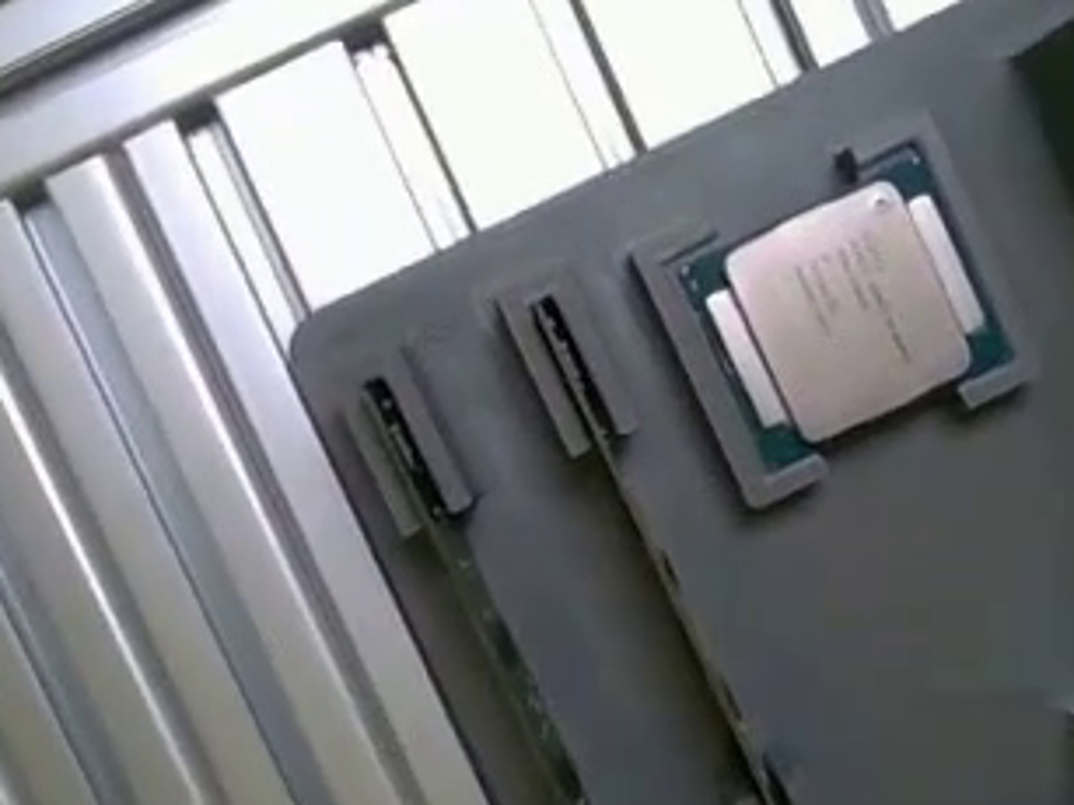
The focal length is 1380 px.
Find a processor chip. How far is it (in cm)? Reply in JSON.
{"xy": [844, 299], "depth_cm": 27.2}
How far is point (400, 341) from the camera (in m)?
0.290
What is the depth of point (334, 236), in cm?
29.5
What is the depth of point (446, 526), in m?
0.275
